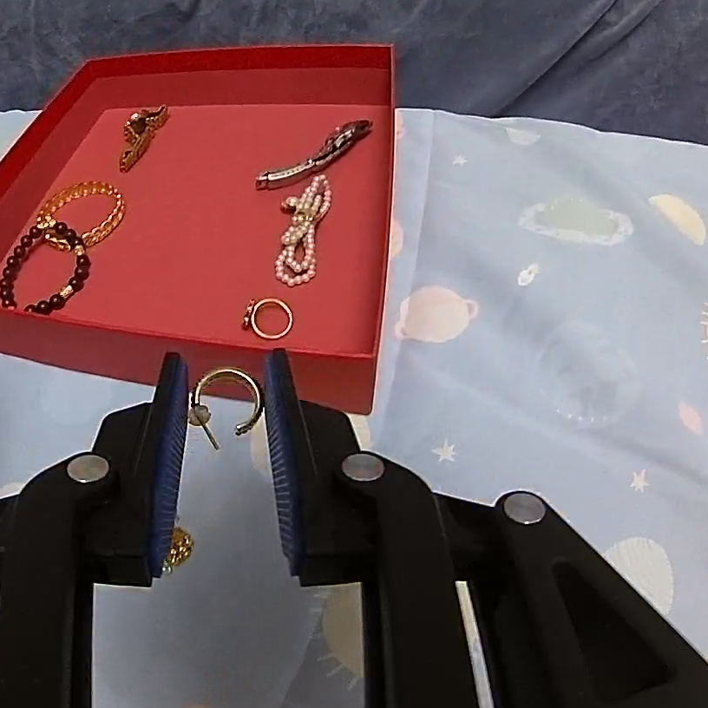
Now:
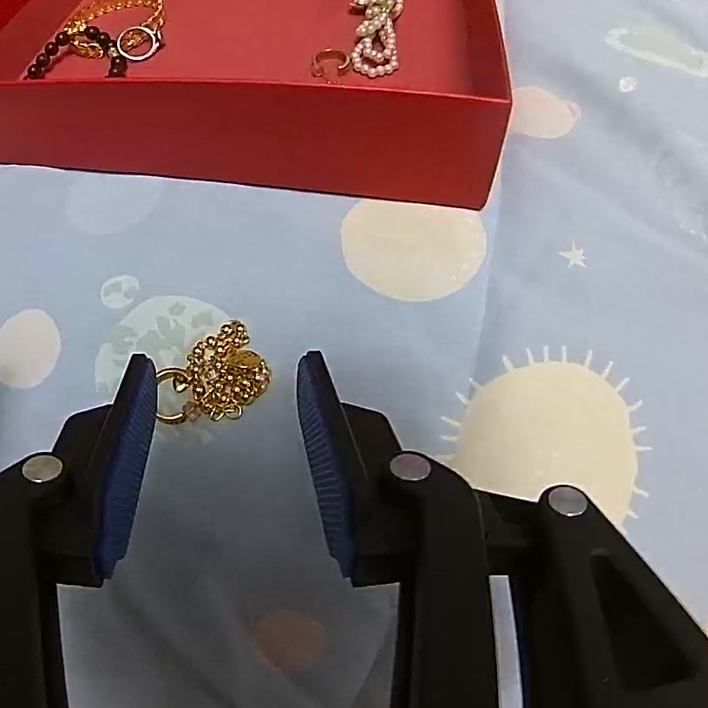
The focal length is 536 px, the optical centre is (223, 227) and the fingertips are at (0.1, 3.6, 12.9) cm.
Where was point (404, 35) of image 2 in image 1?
[324, 239]
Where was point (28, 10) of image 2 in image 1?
[1, 207]
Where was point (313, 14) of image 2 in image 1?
[251, 211]
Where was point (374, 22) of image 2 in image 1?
[297, 231]
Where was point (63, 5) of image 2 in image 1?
[35, 193]
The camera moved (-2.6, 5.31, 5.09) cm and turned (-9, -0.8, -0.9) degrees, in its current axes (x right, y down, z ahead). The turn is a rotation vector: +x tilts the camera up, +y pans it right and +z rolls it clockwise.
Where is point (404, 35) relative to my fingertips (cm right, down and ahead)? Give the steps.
Match in image 1: (324, 239)
Lens distortion: too large to triangulate
Depth by eye: about 23.7 cm
Right of the camera: about 8.8 cm
Down from the camera: about -9.3 cm
Offset = (right, down, depth) - fingertips = (8.8, -9.3, 23.7) - (0.1, 3.6, 12.9) = (8.7, -12.9, 10.8) cm
Between the fingers? no
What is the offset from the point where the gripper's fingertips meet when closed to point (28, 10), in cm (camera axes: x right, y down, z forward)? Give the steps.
Match in image 1: (1, 207)
Lens distortion: too large to triangulate
Depth by eye: about 27.3 cm
Right of the camera: about -11.2 cm
Down from the camera: about -12.4 cm
Offset = (right, down, depth) - fingertips = (-11.2, -12.4, 27.3) - (0.1, 3.6, 12.9) = (-11.3, -16.0, 14.4) cm
Between the fingers? no
